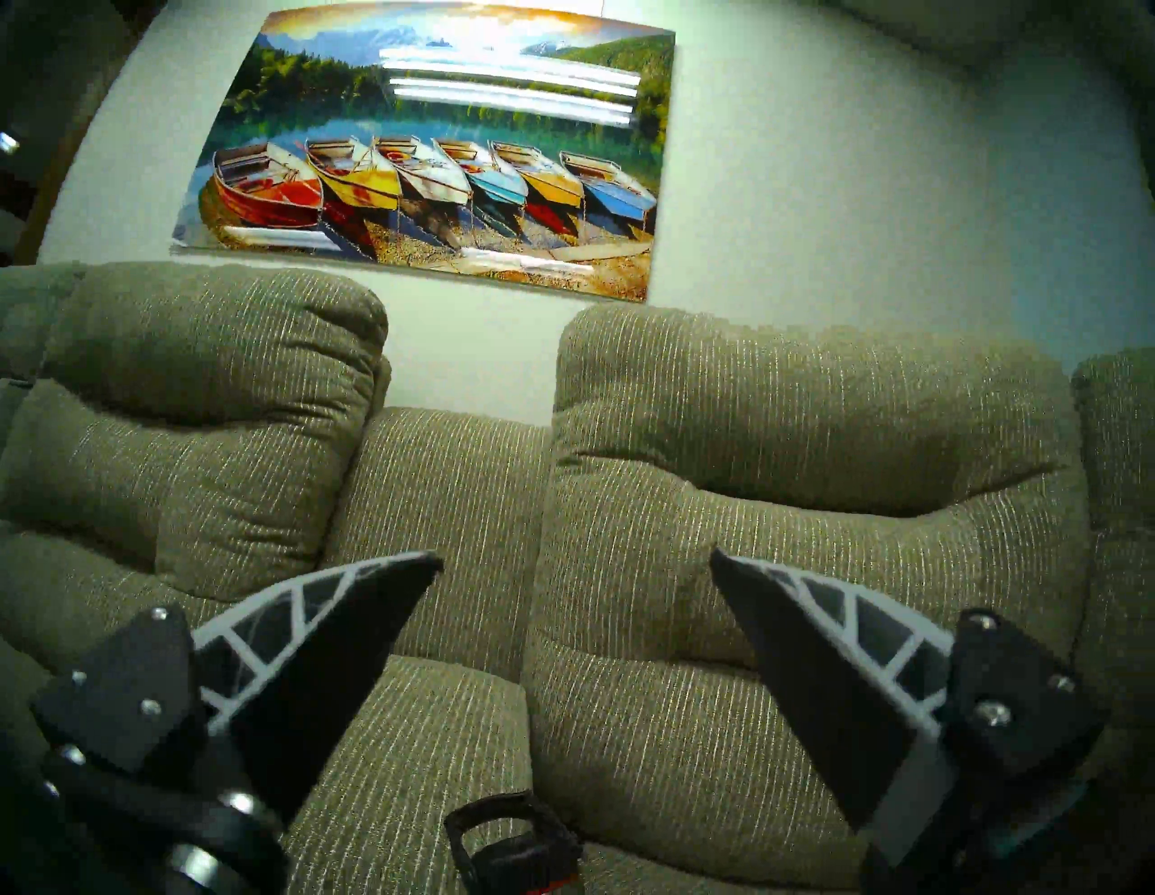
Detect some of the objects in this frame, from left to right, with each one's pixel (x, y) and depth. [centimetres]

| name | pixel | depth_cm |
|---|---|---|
| beige fabric sofa | [198, 438] | 51.0 |
| boat landscape picture | [510, 144] | 97.4 |

